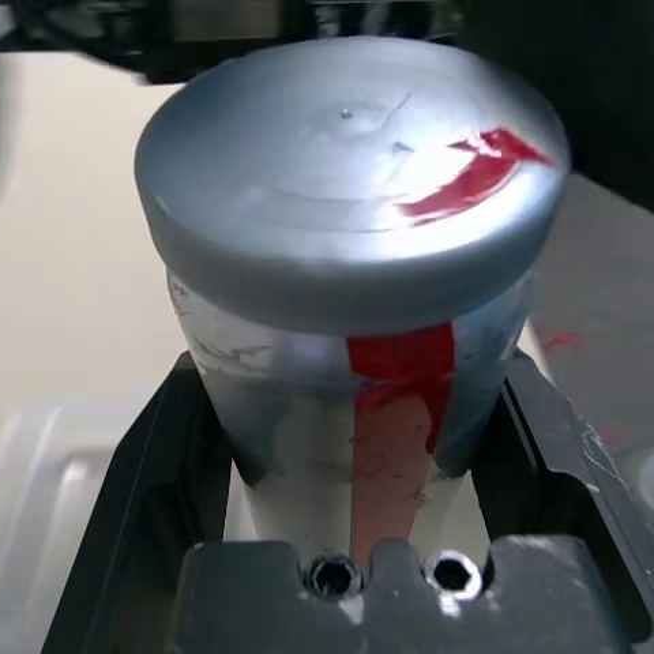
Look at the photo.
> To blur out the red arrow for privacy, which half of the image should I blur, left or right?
right
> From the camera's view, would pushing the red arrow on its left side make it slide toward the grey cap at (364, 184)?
no
